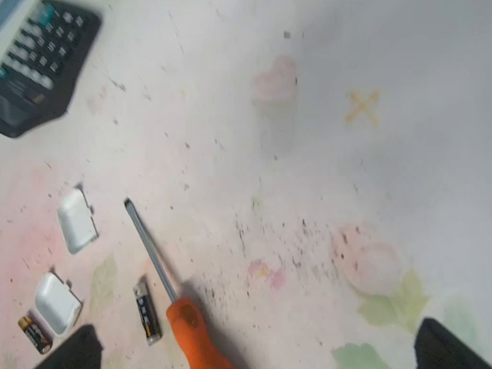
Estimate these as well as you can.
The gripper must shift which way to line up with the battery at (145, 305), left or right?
Left.
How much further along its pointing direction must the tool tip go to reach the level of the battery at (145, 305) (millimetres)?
Approx. 117 mm.
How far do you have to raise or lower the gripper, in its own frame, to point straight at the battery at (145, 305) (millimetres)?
126 mm down.
